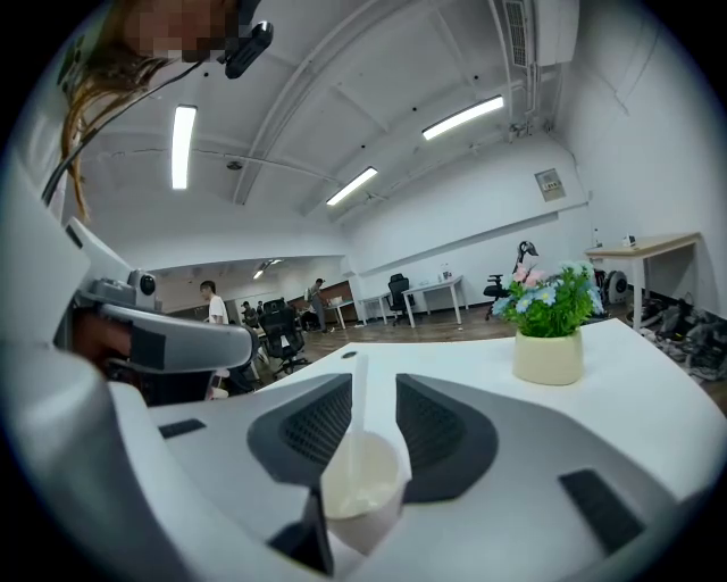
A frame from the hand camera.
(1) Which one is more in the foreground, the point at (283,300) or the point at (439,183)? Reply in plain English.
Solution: It looks like the point at (283,300) is nearer.
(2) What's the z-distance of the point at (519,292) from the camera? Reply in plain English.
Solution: Around 0.7 ft.
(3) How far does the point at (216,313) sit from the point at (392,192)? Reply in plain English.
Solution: About 14.1 ft, straight-line.
